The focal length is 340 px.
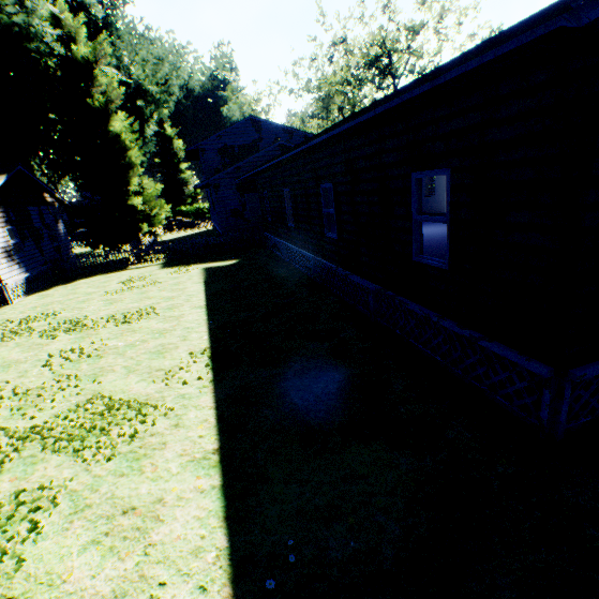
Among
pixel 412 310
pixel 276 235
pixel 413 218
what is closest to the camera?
pixel 413 218

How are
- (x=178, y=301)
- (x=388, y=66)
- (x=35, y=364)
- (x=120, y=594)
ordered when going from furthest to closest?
1. (x=388, y=66)
2. (x=178, y=301)
3. (x=35, y=364)
4. (x=120, y=594)

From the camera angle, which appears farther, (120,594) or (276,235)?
(276,235)

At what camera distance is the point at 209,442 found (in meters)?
5.39

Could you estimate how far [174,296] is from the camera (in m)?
14.4

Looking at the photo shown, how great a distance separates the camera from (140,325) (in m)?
11.3

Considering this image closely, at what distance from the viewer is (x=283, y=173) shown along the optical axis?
1494 centimetres

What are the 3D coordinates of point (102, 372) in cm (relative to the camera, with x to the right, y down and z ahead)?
(-477, 177, 833)

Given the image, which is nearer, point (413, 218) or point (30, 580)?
point (30, 580)

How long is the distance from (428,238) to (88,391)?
40.9ft

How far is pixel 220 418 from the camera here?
19.5 feet

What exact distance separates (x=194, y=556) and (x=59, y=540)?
1791mm

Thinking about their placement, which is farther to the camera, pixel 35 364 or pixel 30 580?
pixel 35 364

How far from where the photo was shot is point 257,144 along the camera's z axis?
33685 millimetres

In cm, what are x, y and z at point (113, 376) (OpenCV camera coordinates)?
(-435, 181, 804)

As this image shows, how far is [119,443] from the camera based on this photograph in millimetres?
5669

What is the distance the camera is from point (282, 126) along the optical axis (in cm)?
3339

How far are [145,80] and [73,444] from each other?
36.1 meters

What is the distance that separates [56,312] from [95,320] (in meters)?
3.62

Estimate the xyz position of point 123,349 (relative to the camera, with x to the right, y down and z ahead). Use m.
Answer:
(-4.85, 1.40, 9.52)

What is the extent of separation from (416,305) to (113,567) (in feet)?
19.9

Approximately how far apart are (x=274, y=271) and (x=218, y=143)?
2210 cm

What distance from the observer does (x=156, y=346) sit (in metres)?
9.43
